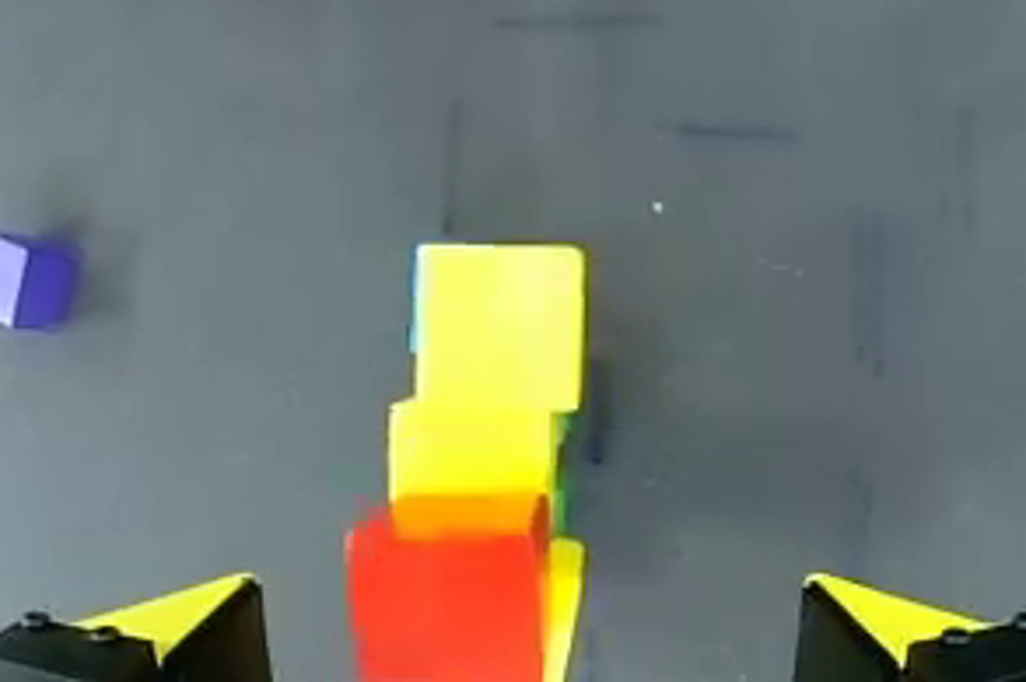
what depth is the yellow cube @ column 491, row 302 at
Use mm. 135mm
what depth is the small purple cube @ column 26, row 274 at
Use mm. 211mm
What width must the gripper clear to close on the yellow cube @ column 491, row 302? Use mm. 31mm
